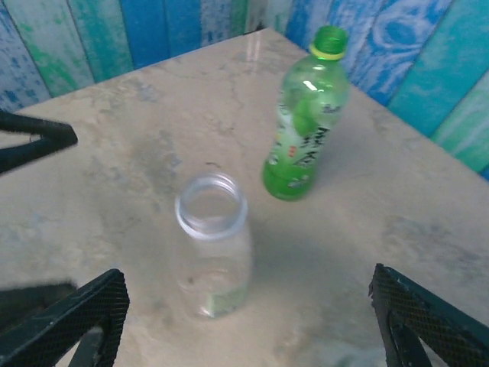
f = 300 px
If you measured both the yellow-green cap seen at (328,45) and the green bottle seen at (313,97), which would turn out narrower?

The yellow-green cap

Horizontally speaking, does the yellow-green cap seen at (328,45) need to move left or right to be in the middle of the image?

Left

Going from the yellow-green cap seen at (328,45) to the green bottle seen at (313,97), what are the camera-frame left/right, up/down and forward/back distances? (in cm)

0.8 cm to the left, 3.7 cm down, 2.2 cm forward

